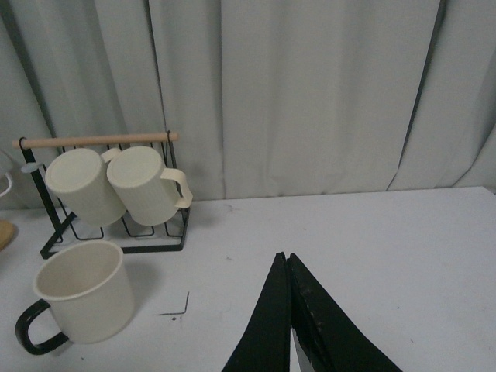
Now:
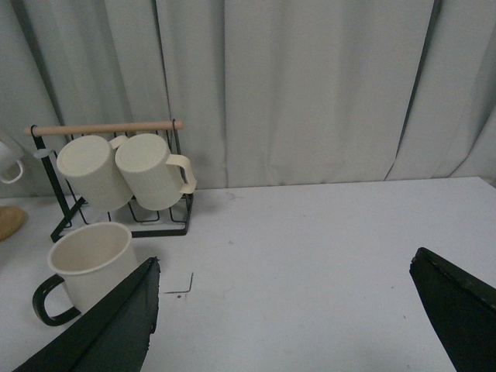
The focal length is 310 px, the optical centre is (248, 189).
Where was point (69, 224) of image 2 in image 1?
[60, 239]
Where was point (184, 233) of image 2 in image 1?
[180, 249]
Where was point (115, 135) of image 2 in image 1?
[108, 147]
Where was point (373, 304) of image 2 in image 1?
[379, 326]
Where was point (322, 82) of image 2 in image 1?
[323, 91]
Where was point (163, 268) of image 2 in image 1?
[158, 287]
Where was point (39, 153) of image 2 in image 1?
[28, 167]
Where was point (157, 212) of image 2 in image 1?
[152, 227]
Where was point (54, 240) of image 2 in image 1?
[44, 257]
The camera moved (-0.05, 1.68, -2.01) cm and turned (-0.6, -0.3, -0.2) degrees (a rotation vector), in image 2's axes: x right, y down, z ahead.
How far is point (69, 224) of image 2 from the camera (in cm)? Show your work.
Same point in image 1: (60, 239)
Lens distortion: small
Corrected for the turn = (60, 239) rotated by (0.6, 0.3, 0.2) degrees = (62, 235)
Parallax in y = 235 - 224 = 11 px
Pixels from centre = 235 - 189 = 46 px
Depth = (focal length * move down - pixels from centre * move ahead) / parallax = (310 * 1.68 - 46 * (-2.01)) / 11 = (520.8 - (-92.46)) / 11 = 613.26 / 11 = 55.8 cm
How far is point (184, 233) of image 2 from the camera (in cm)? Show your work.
Same point in image 1: (180, 249)
Lens distortion: small
Corrected for the turn = (180, 249) rotated by (0.6, 0.3, 0.2) degrees = (182, 245)
Parallax in y = 245 - 233 = 12 px
Pixels from centre = 245 - 189 = 56 px
Depth = (focal length * move down - pixels from centre * move ahead) / parallax = (310 * 1.68 - 56 * (-2.01)) / 12 = (520.8 - (-112.56)) / 12 = 633.36 / 12 = 52.8 cm
